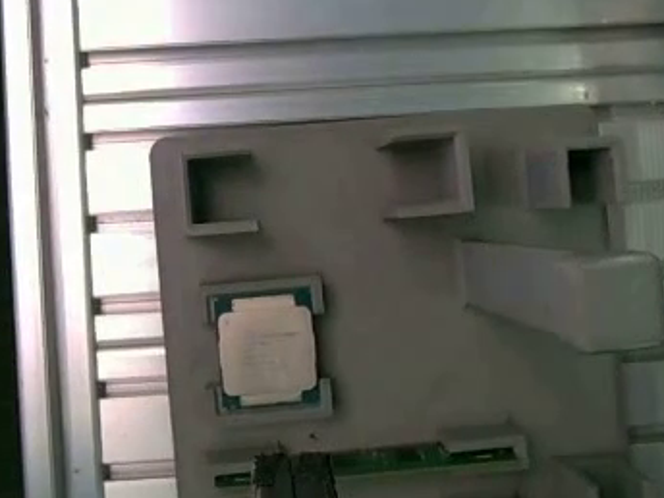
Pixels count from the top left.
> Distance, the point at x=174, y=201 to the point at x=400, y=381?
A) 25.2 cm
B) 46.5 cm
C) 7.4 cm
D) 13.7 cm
D) 13.7 cm
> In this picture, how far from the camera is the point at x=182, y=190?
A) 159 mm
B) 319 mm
B) 319 mm
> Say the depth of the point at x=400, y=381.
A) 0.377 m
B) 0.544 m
A) 0.377 m
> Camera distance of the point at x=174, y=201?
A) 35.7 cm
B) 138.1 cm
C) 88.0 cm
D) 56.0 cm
A) 35.7 cm
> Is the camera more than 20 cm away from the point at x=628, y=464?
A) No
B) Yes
B) Yes
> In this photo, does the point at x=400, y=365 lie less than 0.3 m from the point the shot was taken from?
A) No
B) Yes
A) No
